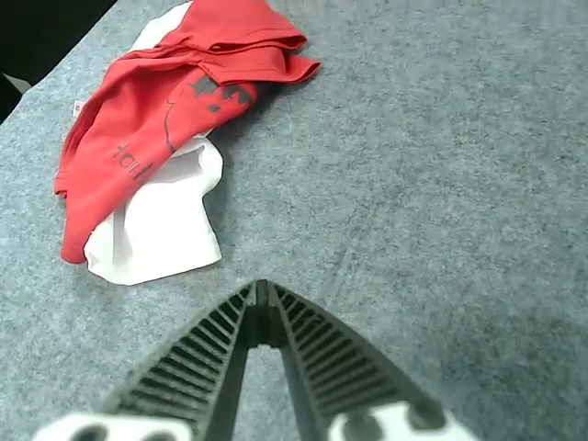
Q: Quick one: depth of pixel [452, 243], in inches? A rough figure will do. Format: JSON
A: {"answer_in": 11}
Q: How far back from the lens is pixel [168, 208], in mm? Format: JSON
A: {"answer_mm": 301}
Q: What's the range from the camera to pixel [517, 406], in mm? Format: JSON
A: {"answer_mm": 231}
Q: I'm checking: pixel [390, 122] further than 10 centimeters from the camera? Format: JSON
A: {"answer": true}
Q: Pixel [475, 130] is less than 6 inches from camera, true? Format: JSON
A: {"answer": false}
